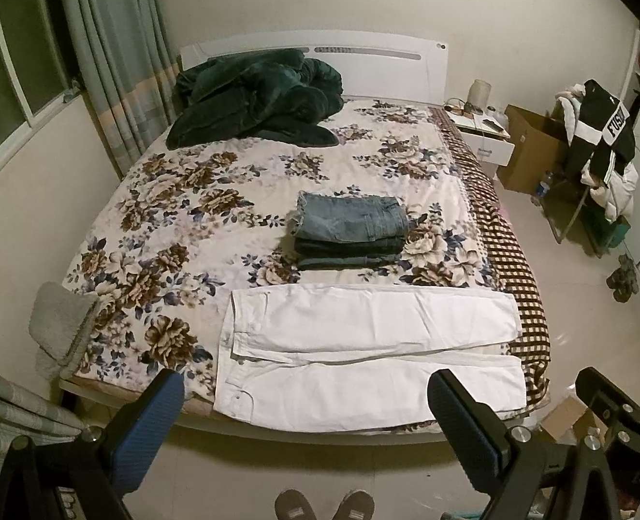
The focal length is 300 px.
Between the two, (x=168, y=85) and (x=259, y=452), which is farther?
(x=168, y=85)

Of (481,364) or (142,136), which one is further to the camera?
(142,136)

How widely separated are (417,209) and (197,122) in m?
1.00

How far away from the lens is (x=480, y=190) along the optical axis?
3.235 feet

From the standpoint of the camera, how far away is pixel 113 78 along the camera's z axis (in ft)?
3.15

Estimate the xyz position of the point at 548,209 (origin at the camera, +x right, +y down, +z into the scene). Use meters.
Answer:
(1.711, -0.408, 1.724)

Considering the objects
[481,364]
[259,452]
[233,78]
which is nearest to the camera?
[481,364]

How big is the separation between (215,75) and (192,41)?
53.4cm

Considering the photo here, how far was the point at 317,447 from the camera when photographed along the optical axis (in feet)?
2.72

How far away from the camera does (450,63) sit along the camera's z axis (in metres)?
1.46

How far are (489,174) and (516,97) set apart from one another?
2.165ft

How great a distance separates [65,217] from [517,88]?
2771 mm

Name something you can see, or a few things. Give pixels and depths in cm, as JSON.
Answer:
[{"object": "checked blanket", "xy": [509, 255], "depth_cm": 77.7}, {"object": "bed", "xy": [186, 225], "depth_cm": 87.9}, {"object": "dark green duvet", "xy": [253, 100], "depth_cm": 112.1}, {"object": "grey cloth", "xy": [59, 322], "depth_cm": 58.4}]

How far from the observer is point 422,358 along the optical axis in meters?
0.62

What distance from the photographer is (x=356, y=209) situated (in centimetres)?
76.3

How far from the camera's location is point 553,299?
128.3 centimetres

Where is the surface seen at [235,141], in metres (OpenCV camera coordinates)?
(-0.360, -0.523, 1.198)

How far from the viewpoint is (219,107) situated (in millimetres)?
1148
